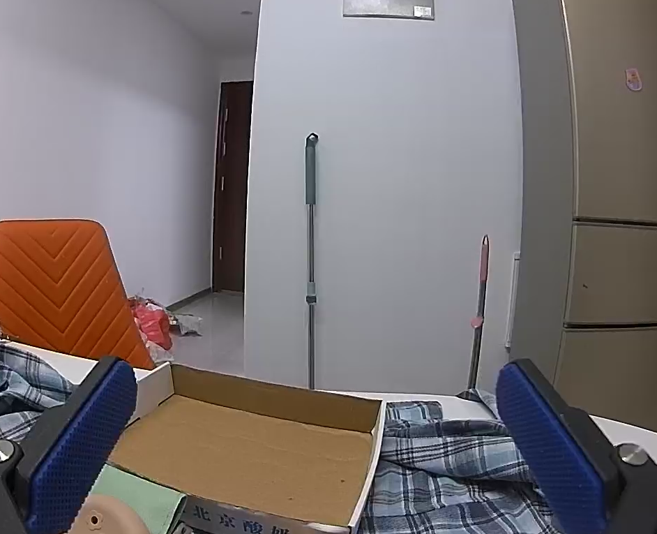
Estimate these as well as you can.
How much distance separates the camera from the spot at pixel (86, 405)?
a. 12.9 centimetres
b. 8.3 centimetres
b
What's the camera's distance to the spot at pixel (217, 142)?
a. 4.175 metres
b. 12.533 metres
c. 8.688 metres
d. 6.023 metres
a
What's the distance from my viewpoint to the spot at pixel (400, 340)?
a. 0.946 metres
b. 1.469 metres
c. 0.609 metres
b
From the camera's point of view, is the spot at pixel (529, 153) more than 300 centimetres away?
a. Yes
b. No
b
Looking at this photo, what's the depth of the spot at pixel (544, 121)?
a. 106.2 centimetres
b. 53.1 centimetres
a
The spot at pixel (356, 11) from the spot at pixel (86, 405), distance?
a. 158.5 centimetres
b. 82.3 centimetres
a
